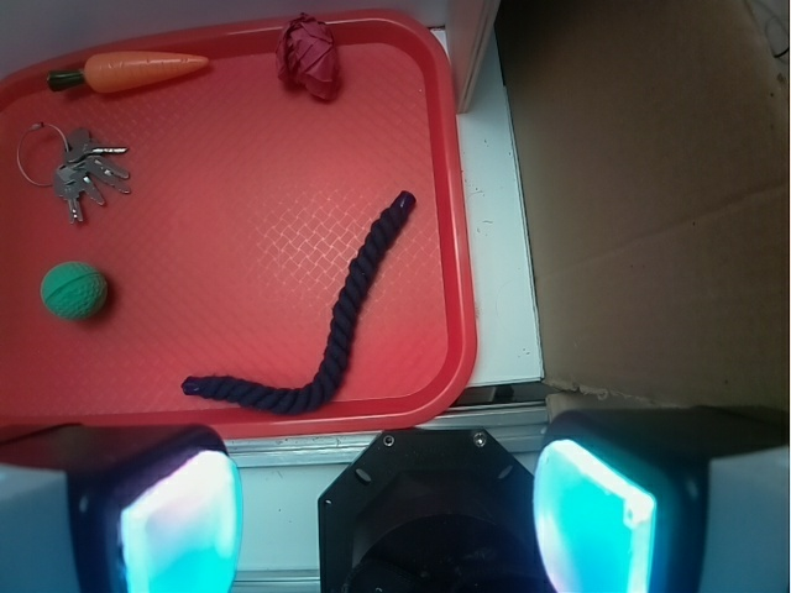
I'm about to grab the green ball located at (74, 289). How wide is it?
[A] 15 millimeters [B] 10 millimeters [C] 40 millimeters [D] 25 millimeters
C
How far into the scene is the tray located at (455, 246), counting from the camera?
[A] 419 millimeters [B] 126 millimeters [C] 188 millimeters [D] 281 millimeters
D
Calculate the distance from the keys located at (79, 173) to the green ball located at (74, 289).
[A] 440 millimeters [B] 105 millimeters [C] 215 millimeters
B
Give me the depth of the green ball located at (74, 289).
[A] 975 millimeters [B] 260 millimeters [C] 504 millimeters [D] 135 millimeters
B
